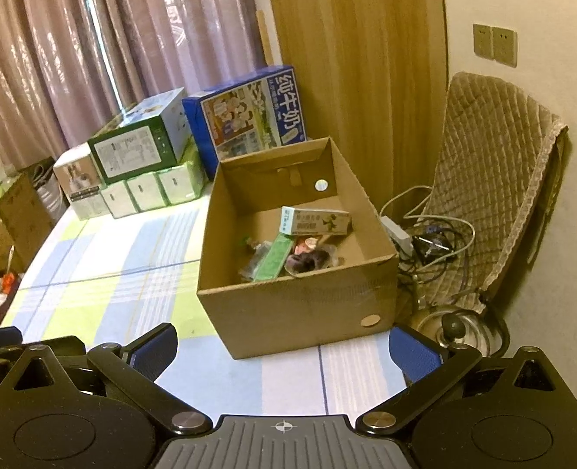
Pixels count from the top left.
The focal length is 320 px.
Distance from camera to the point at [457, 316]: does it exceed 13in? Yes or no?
yes

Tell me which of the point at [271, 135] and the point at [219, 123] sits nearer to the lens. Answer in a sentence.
Of the point at [271, 135] and the point at [219, 123], the one in front from the camera's view is the point at [219, 123].

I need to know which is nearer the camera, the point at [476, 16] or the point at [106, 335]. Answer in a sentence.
Of the point at [476, 16] and the point at [106, 335], the camera is closer to the point at [106, 335].

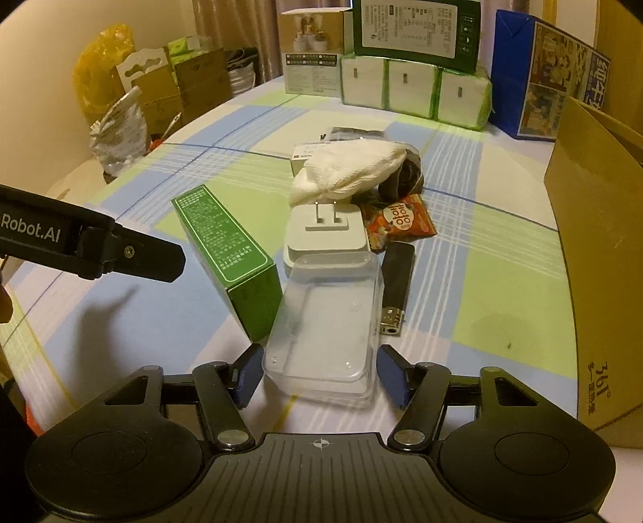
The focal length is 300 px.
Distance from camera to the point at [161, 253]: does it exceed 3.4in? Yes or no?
yes

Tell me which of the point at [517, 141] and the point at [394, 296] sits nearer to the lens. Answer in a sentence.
Of the point at [517, 141] and the point at [394, 296], the one in front from the camera's view is the point at [394, 296].

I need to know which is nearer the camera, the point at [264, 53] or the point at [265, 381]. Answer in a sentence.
Of the point at [264, 53] and the point at [265, 381], the camera is closer to the point at [265, 381].

